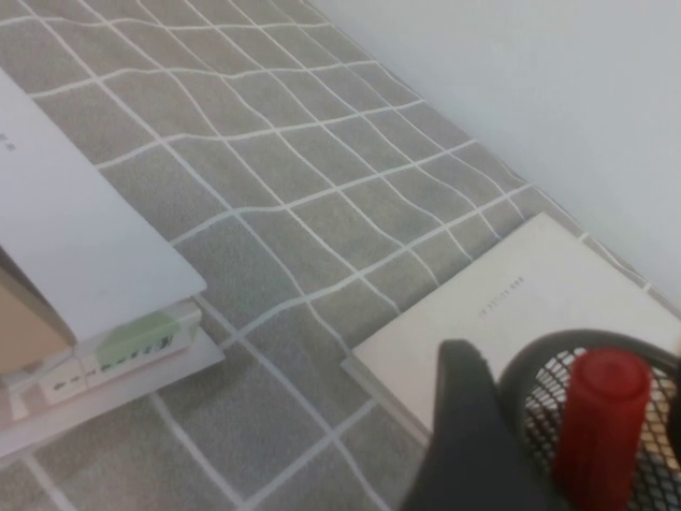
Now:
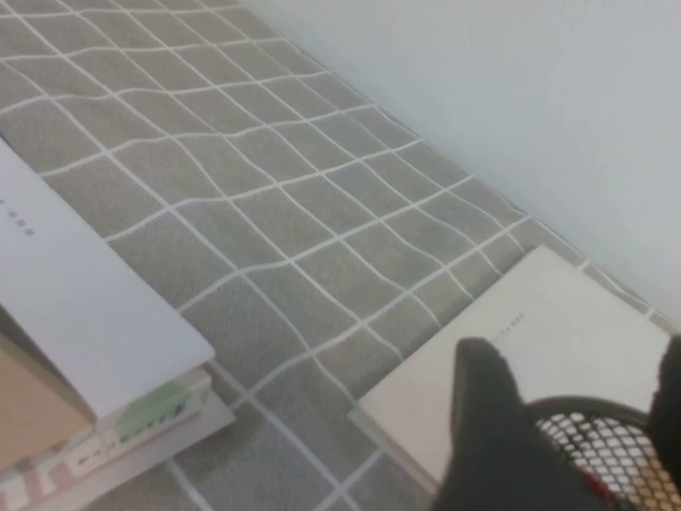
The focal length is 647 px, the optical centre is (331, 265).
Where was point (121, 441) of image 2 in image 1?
[102, 369]
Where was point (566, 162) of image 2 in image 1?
[572, 130]
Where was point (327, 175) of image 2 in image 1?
[326, 126]
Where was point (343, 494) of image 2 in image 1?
[334, 440]
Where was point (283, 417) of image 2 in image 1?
[274, 360]
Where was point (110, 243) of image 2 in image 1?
[99, 170]
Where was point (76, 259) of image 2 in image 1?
[61, 178]
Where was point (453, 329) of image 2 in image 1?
[451, 287]
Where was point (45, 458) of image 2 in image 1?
[18, 379]
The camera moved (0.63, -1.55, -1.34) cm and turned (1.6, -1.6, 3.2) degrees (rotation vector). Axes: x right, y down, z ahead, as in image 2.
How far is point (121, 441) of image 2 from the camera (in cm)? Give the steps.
In image 1: (102, 369)
Lens distortion: small
Corrected for the turn = (102, 369) rotated by (-1.6, 1.6, -3.2) degrees = (128, 399)
Disparity in y = 399 - 441 = -42 px
Pixels from centre = 399 - 265 = 134 px
Depth = (focal length * move down - pixels from centre * move ahead) / disparity = (647 * (-1.55) - 134 * (-1.34)) / (-42) = (-1002.85 - (-179.56)) / (-42) = -823.29 / (-42) = 19.6 cm
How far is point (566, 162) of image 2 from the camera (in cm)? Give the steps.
In image 1: (572, 130)
Lens distortion: small
Corrected for the turn = (572, 130) rotated by (-1.6, 1.6, -3.2) degrees = (584, 134)
Disparity in y = 134 - 162 = -28 px
Pixels from centre = 134 - 265 = -131 px
Depth = (focal length * move down - pixels from centre * move ahead) / disparity = (647 * (-1.55) - (-131) * (-1.34)) / (-28) = (-1002.85 - 175.54) / (-28) = -1178.39 / (-28) = 42.1 cm
